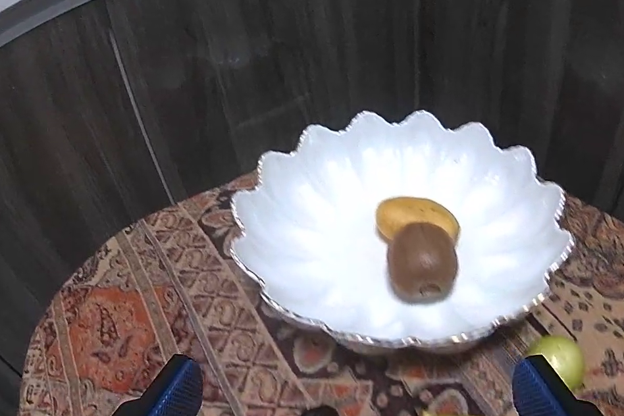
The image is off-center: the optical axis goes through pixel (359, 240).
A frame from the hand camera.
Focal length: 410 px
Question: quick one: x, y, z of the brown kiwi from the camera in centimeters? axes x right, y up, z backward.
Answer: (4.9, -1.0, -30.1)

